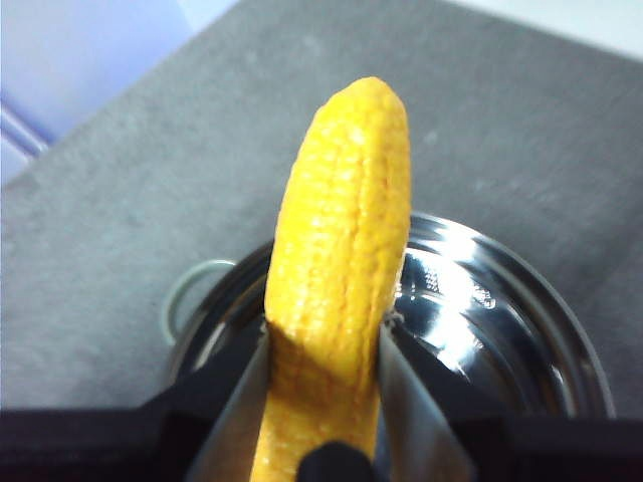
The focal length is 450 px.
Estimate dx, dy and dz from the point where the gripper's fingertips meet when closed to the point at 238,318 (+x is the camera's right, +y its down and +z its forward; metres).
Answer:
(-0.061, 0.028, 0.172)

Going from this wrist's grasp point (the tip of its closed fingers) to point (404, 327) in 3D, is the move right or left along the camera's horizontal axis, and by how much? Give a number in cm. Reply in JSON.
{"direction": "right", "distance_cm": 2.0}

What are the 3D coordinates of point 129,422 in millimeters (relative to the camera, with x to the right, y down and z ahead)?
(-25, 23, 56)

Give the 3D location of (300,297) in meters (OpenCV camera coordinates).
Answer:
(-0.007, 0.015, 0.117)

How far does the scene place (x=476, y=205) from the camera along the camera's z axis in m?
0.43

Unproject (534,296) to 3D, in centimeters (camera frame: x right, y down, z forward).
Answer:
(11.1, 3.1, 24.6)

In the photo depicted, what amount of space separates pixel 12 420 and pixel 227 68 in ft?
2.13

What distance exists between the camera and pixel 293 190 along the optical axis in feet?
0.40

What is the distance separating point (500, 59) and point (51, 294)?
0.57m

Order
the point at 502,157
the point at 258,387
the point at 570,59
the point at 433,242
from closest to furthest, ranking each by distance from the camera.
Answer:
1. the point at 258,387
2. the point at 433,242
3. the point at 502,157
4. the point at 570,59

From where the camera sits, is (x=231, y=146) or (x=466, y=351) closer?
(x=466, y=351)

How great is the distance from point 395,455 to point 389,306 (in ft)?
0.12

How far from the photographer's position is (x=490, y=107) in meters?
0.49

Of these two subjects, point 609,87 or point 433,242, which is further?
point 609,87

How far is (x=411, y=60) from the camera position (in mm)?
556

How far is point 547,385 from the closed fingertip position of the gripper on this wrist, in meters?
0.16

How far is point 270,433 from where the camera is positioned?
122mm

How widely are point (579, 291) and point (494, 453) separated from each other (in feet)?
1.17

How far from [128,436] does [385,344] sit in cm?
7.2

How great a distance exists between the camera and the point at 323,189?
11.7cm

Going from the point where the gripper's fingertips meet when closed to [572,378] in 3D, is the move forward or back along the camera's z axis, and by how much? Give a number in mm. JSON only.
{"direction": "forward", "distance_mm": 91}

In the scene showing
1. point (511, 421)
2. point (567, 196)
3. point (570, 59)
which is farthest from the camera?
point (570, 59)

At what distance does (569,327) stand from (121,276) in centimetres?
43.8

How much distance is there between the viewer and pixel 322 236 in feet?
0.38

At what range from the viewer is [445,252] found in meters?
0.28

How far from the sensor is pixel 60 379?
450 mm

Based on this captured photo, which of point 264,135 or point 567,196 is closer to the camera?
point 567,196
